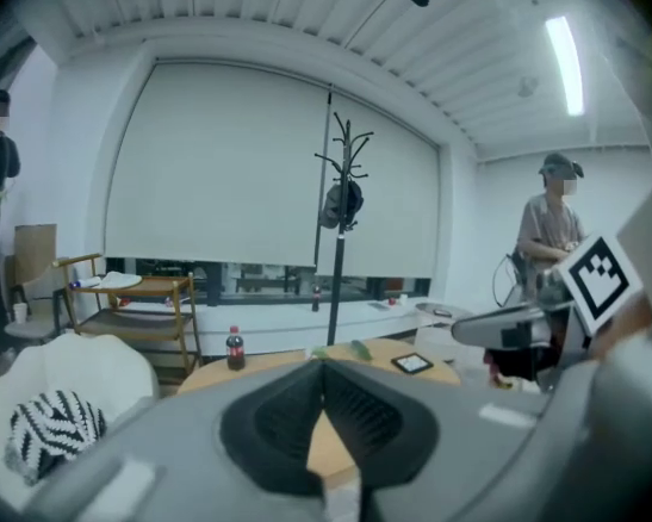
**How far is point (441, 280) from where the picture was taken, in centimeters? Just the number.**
219.6

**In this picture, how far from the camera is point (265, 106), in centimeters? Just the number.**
119.2

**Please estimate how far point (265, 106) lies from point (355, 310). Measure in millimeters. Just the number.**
1970

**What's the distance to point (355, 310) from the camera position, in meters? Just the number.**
1.631

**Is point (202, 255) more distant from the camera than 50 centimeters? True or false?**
True.

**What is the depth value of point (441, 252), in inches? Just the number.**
87.5

